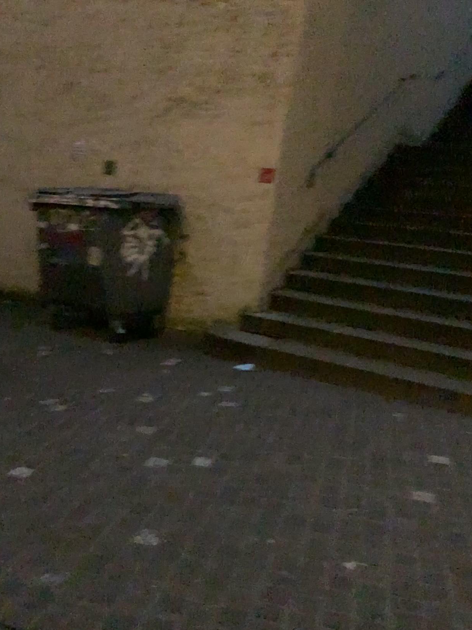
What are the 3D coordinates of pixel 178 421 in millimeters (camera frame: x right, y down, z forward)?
(-348, 645, 3709)

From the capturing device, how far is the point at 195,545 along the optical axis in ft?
8.04

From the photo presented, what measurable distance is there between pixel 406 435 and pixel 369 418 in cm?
31

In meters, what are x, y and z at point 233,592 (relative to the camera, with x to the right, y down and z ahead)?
(-0.01, 0.99, 2.19)

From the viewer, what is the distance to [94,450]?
3.23 metres

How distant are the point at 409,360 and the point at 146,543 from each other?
284cm

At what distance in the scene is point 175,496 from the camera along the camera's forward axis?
2.82 metres

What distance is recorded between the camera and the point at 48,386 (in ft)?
13.5

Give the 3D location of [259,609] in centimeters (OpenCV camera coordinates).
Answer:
(8, 102, 211)

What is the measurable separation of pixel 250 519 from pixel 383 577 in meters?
0.61

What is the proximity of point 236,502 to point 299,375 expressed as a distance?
1.97 meters

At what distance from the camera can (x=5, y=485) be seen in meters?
2.81

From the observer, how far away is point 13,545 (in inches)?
93.7

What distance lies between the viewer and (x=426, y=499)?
9.61ft

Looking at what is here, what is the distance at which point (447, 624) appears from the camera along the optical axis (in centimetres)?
209

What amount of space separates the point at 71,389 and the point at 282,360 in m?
1.65

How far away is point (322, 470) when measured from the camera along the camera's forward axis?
3.18 m
